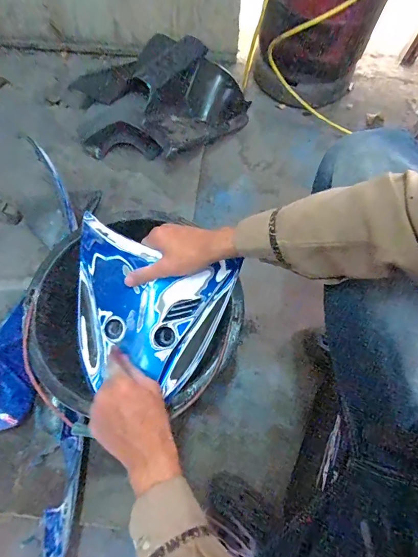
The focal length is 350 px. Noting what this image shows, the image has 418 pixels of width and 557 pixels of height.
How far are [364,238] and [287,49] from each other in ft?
2.461

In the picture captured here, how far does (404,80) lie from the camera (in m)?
1.059

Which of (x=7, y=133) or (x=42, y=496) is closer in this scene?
(x=42, y=496)

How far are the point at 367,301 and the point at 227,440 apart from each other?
42.3 cm

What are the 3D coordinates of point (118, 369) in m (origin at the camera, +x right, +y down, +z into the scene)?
(-0.108, 0.109, 0.414)

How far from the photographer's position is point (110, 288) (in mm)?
509

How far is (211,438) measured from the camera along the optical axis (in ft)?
2.281

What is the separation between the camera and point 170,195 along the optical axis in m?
0.885

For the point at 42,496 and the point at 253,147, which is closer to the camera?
the point at 42,496

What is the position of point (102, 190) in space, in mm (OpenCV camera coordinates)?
(-281, -232, 916)

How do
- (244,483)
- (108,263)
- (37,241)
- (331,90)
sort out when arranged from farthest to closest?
(331,90), (37,241), (244,483), (108,263)

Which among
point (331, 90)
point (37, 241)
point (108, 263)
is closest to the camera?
point (108, 263)

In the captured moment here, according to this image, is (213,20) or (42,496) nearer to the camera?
(42,496)

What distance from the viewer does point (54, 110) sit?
3.369ft

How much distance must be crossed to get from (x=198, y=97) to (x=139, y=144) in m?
0.197

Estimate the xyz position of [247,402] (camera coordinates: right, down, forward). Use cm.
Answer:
(8.2, 26.2, 73.1)

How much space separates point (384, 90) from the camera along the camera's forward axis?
1.044 metres

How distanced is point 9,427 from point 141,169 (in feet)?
2.146

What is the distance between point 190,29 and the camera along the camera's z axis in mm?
1028

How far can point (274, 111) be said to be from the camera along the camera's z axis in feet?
3.331

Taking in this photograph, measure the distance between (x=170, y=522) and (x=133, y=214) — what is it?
704mm

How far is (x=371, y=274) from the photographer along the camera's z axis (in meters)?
0.385

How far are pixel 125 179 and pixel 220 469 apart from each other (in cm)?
71.9
